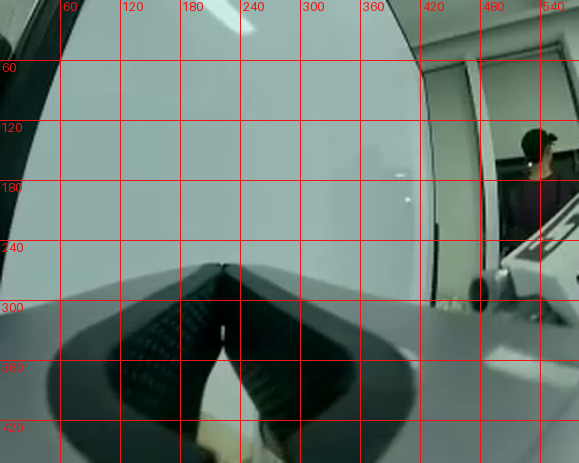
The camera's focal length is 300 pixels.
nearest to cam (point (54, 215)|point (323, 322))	point (323, 322)
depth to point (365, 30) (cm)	43.2
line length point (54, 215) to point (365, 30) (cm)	52.1
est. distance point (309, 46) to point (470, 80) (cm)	244.2
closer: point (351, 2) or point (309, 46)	point (309, 46)
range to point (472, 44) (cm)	197.7
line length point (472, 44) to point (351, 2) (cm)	236.5
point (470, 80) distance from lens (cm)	204.0
